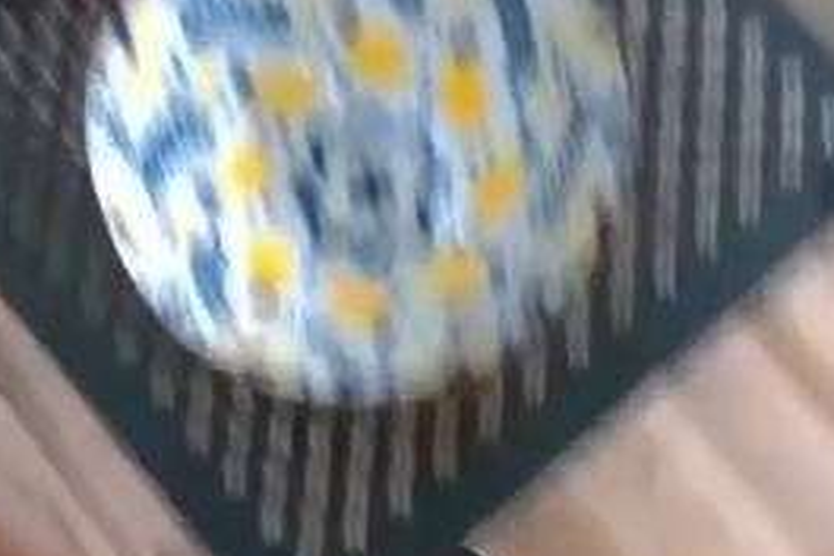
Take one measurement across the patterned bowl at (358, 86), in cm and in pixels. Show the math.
Physical size ≈ 12.1 cm
Edges: (115, 22), (599, 240)
Size in the image = √((599 − 115)² + (240 − 22)²) = 531 px
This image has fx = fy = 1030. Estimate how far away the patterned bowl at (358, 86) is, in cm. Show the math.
Depth = focal length × physical size ÷ size in the image = 1030 × 12.1 ÷ 531 = 23.5 cm
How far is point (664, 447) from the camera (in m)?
0.430
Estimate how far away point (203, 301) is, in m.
0.220
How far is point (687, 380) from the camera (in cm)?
43.3
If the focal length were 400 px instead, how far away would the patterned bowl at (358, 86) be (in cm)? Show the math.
Depth = focal length × physical size ÷ size in the image = 400 × 12.1 ÷ 531 = 9.1 cm
